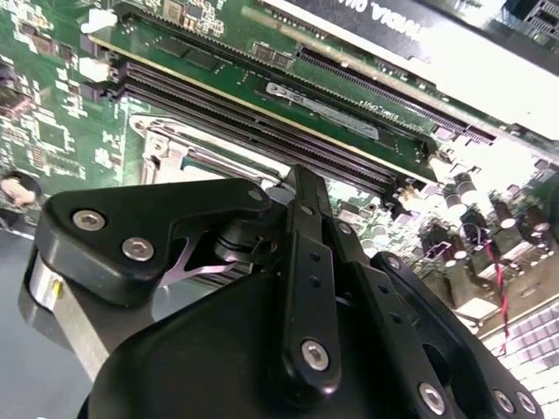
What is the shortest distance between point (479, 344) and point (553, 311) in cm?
9.5

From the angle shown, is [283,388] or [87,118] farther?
[87,118]

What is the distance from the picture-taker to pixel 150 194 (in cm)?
9.1

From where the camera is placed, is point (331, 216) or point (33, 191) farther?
point (33, 191)

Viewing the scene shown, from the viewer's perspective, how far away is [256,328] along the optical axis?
7.3 cm

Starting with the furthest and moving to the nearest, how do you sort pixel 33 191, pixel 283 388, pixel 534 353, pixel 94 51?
pixel 33 191, pixel 534 353, pixel 94 51, pixel 283 388

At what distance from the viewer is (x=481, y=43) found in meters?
0.066

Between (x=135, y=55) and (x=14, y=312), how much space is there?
0.593ft

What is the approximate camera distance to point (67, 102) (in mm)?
169

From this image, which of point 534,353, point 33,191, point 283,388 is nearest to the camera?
point 283,388

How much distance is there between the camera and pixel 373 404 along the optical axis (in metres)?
0.069

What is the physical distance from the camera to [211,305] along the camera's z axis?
0.240 feet

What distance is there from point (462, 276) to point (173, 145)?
0.566 ft

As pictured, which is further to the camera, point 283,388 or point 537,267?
point 537,267

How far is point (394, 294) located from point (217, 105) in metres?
0.108

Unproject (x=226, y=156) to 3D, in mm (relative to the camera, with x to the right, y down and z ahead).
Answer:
(-26, -25, 175)

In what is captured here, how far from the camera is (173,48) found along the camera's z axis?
4.95 inches

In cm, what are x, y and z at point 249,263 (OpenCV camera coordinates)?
(-1.0, 1.9, 11.7)

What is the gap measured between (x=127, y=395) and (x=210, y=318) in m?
0.021

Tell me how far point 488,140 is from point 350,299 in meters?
0.095

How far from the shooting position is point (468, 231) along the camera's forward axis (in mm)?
175

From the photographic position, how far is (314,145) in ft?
0.525

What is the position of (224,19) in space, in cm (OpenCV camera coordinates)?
(-2.1, -7.3, 13.3)
